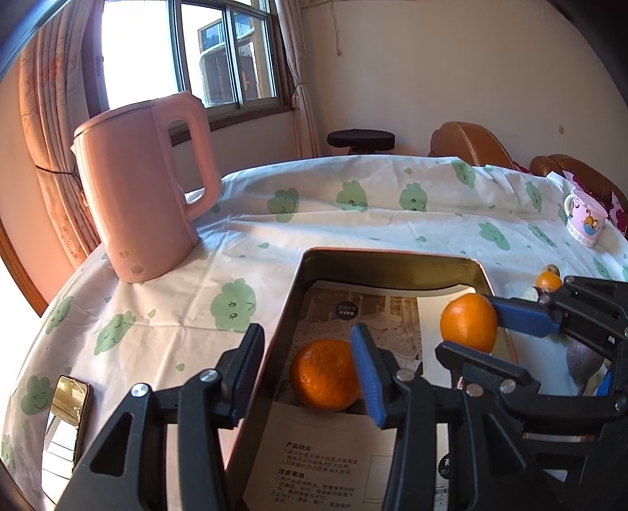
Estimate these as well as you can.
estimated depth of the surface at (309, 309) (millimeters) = 198
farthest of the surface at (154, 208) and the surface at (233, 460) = surface at (154, 208)
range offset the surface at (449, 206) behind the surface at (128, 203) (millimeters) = 98
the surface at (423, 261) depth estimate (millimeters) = 178
